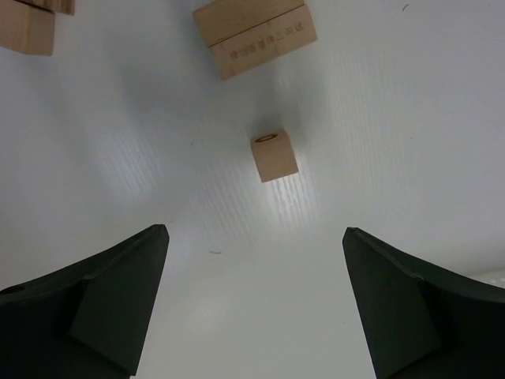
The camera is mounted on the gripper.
Q1. Suppose the robot is aiming for the pale wooden cube seen at (27,25) but is positioned above the darker tan block seen at (272,150) by mistake. To fix this, should it move right or left?
A1. left

Q2. To carry something from the pale wooden cube seen at (27,25) over to the darker tan block seen at (272,150), which direction in the camera image does the arm travel, right or left?
A2. right

